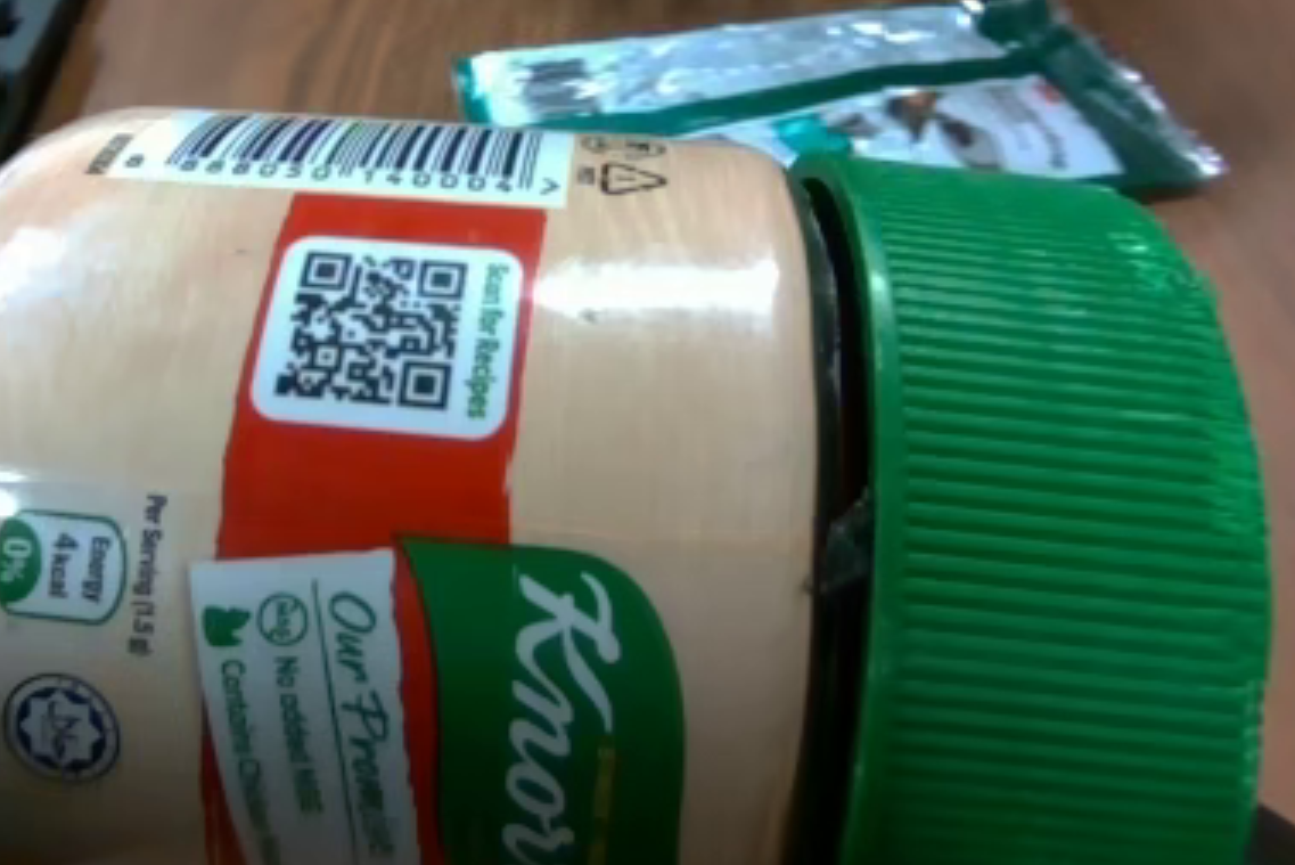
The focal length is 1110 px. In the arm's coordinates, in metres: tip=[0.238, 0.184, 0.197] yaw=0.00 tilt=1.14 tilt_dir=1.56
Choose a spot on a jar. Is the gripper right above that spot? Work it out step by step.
Jar: pixel (548, 528)
Where the gripper would land: (486, 715)
Gap right in the picture: about 0.003 m
Gap up in the picture: about -0.005 m, after correcting for the viewing angle (in raw pixels, the point is above the landing spot)
Picture right, in the arm's axes = (cos(yaw), sin(yaw)) = (cos(0.00), sin(0.00)) = (1.000, 0.000)
Picture up, in the arm's axes = (-sin(yaw), cos(yaw)) = (0.000, 1.000)
Move = gap right * picture right + gap up * picture up = 0.003 * (1.000, 0.000) + (-0.005) * (0.000, 1.000) = (0.003, -0.005) m
New position = tip + move = (0.238, 0.184) + (0.003, -0.005) = (0.241, 0.179) m
Length of the move = sqrt(0.003^2 + (-0.005)^2) = 0.006 m
Lined up (within 0.02 m)? 0.006 < 0.02, so yes
